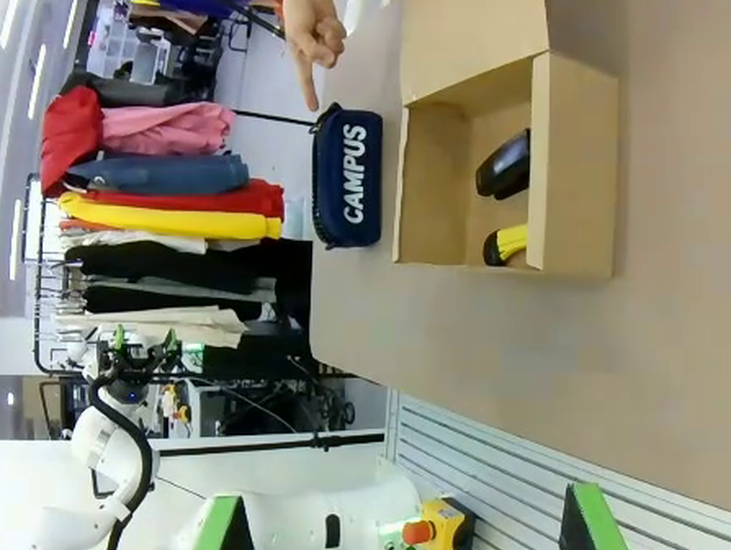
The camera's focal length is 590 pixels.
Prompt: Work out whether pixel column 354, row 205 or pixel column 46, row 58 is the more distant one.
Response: Given pixel column 354, row 205 and pixel column 46, row 58, the farther one from the lens is pixel column 46, row 58.

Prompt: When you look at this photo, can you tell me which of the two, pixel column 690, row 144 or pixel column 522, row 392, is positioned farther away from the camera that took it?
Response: In terms of distance to the camera, between pixel column 690, row 144 and pixel column 522, row 392 the larger belongs to pixel column 522, row 392.

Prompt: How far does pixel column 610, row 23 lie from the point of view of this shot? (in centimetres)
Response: The distance from the camera to pixel column 610, row 23 is 48.2 cm.

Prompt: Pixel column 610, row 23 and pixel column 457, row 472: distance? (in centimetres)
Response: The vector from pixel column 610, row 23 to pixel column 457, row 472 has a length of 68.1 cm.

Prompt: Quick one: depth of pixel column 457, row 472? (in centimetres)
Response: Pixel column 457, row 472 is at a depth of 88.4 cm.

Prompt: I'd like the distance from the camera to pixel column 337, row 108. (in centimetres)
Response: The distance from the camera to pixel column 337, row 108 comes out to 87.1 cm.

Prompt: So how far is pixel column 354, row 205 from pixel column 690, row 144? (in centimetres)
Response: Measured in 3D, the distance from pixel column 354, row 205 to pixel column 690, row 144 is 52.4 cm.

